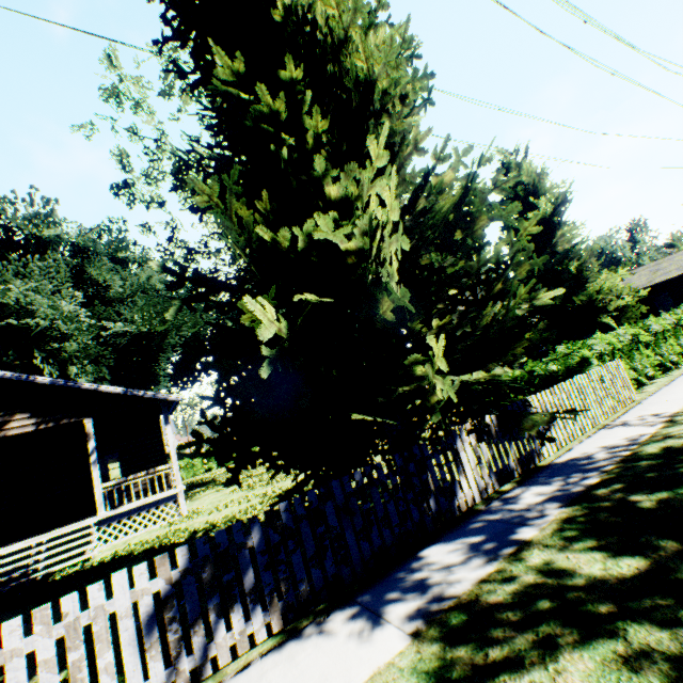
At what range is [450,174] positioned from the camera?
19.5 feet

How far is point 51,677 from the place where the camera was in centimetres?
290

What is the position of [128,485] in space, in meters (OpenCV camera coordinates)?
(-10.30, 6.94, 16.52)

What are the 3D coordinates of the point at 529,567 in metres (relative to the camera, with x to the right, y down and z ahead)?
(1.95, 2.34, 3.54)

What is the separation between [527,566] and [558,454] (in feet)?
13.5

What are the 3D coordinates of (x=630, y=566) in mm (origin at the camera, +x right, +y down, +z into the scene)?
(2638, 2053, 3121)

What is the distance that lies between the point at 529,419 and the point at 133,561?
10.00 metres

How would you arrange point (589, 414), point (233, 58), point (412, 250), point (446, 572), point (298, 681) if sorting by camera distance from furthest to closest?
point (589, 414) → point (233, 58) → point (412, 250) → point (446, 572) → point (298, 681)

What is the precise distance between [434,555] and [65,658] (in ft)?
17.5

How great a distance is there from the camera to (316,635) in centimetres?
348

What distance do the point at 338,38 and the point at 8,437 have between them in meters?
15.2

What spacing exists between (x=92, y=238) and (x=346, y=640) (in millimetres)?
37328

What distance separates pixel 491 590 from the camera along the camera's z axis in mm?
3354

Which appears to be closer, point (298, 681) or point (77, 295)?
point (298, 681)

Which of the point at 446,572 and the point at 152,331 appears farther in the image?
the point at 152,331

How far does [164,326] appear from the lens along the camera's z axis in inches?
1243

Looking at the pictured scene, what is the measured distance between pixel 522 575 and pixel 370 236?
3807mm

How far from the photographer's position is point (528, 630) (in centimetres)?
274

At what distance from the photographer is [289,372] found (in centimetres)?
696

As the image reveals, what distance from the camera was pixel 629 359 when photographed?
441 inches

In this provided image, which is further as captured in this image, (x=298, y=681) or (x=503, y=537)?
(x=503, y=537)

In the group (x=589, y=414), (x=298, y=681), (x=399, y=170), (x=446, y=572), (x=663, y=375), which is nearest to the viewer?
(x=298, y=681)

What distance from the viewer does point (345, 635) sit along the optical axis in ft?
11.0
